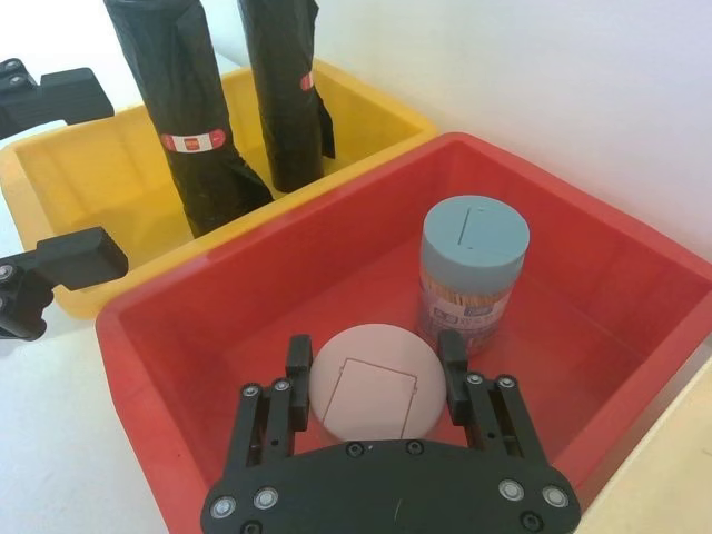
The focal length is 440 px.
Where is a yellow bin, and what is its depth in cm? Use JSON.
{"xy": [101, 184], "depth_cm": 32.1}
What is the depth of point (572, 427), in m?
0.218
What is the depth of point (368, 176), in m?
0.251
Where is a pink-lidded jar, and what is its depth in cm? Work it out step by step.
Pixel: (373, 389)
Endpoints: (309, 382), (444, 382)
Apparent span = 444 - 309 = 135 px
Real span: about 4.7 cm
Distance = focal length * real span / apparent span = 440 * 4.7 / 135 = 15.3 cm
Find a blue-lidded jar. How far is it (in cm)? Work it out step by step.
Pixel: (473, 261)
Endpoints: (419, 256), (516, 282)
Apparent span = sqrt((516 - 419)^2 + (282 - 256)^2) = 100 px
Real span: about 4.6 cm
Distance = focal length * real span / apparent span = 440 * 4.6 / 100 = 20.2 cm
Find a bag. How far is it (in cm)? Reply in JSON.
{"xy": [184, 100], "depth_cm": 21.4}
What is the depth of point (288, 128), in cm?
29.5
